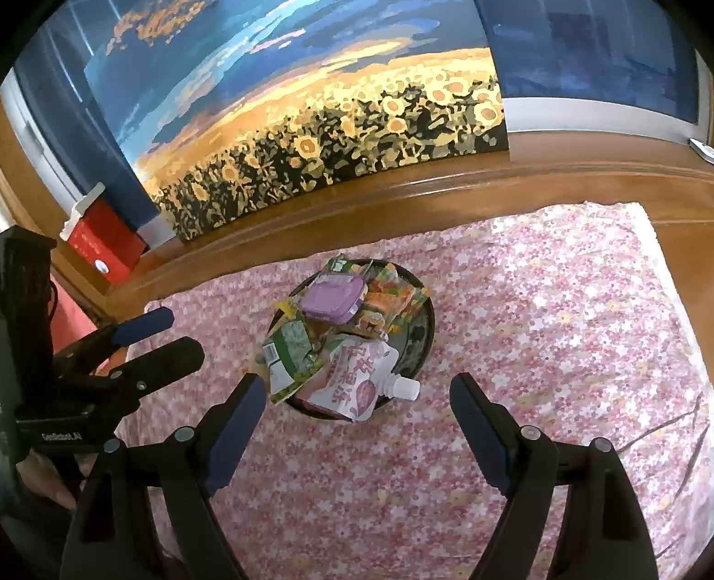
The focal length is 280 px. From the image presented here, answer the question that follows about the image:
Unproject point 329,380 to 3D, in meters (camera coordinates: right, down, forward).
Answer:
(-0.022, 0.071, 0.211)

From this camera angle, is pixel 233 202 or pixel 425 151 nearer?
pixel 425 151

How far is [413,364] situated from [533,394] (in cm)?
10.5

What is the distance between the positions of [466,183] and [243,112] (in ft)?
0.840

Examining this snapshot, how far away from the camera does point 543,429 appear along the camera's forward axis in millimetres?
153

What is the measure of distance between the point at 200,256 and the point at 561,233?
18.30 inches

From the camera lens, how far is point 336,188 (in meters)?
0.308

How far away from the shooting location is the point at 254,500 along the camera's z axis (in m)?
0.191

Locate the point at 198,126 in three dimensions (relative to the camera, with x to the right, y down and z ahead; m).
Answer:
(-0.195, -0.203, 0.261)

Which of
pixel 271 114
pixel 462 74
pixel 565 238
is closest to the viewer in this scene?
pixel 462 74

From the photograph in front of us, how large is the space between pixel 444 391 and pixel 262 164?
31.0 cm

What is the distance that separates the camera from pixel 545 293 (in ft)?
0.724

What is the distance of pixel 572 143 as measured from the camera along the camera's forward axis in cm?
22.8

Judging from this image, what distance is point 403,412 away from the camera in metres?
0.208

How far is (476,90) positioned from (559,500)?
36.0 cm

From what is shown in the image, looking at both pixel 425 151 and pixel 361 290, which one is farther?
pixel 425 151

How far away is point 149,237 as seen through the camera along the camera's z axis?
0.521m

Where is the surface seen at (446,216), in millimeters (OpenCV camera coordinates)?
(95, -79, 280)

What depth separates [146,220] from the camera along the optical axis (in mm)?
492

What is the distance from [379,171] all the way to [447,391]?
0.237m

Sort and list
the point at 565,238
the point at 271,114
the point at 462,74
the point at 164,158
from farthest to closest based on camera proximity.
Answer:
the point at 164,158, the point at 271,114, the point at 565,238, the point at 462,74

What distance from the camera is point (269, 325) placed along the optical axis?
1.055 ft

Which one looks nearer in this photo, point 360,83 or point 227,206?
point 360,83
